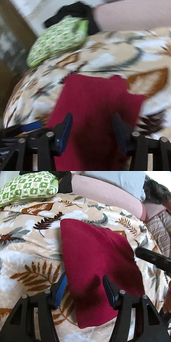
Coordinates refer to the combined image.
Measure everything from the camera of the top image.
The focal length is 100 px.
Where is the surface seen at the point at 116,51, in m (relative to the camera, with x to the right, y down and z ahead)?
(0.123, -0.135, 0.367)

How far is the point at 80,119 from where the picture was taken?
0.619ft

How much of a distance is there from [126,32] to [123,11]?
0.125 m

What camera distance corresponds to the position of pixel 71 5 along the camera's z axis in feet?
1.649

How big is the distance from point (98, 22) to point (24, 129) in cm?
58.6

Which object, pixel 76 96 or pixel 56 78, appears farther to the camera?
pixel 56 78

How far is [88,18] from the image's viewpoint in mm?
517

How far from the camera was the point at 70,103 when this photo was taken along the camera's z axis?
0.750 ft

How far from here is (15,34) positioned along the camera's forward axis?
2.856 feet

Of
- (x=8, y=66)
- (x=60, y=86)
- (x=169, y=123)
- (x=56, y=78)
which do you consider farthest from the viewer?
(x=8, y=66)

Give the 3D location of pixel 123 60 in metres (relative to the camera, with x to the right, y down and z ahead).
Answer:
(0.136, -0.092, 0.330)

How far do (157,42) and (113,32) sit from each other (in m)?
0.249

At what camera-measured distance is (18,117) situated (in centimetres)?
37.4

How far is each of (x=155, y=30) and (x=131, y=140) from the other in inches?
18.66

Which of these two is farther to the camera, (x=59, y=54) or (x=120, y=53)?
(x=59, y=54)

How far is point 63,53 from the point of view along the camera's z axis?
588mm

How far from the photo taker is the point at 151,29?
33.2 cm
